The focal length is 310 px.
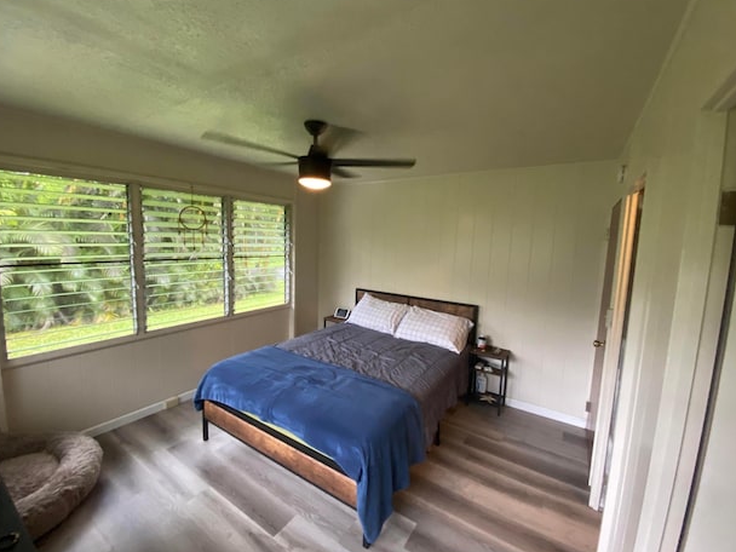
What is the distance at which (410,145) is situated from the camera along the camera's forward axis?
241 cm

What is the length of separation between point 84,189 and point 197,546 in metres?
2.53

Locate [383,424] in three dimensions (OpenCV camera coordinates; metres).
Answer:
(0.09, 0.84, 1.78)

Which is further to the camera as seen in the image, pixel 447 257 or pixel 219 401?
pixel 447 257

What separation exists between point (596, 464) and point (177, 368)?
3461 mm

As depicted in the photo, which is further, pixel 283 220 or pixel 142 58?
pixel 283 220

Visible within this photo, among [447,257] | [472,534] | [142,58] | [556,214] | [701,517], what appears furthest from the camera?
[447,257]

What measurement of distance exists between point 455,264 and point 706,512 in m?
2.69

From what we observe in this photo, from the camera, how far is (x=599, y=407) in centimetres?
199

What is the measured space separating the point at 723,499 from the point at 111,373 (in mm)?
3484

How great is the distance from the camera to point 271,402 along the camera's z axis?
1996 millimetres

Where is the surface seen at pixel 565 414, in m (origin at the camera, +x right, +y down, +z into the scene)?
(1.84, 1.28, 2.87)

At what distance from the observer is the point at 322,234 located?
4364mm

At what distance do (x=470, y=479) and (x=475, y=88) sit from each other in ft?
7.97

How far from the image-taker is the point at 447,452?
2440 millimetres

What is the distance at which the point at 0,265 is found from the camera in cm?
205

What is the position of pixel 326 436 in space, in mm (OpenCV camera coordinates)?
(-231, 890, 1740)

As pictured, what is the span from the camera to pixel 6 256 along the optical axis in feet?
6.82

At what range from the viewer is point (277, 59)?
133 cm

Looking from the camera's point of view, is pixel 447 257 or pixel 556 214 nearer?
pixel 556 214

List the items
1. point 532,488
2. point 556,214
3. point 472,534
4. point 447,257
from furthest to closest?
point 447,257 > point 556,214 > point 532,488 > point 472,534

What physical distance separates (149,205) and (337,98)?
2.05 m

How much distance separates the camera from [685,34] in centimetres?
99
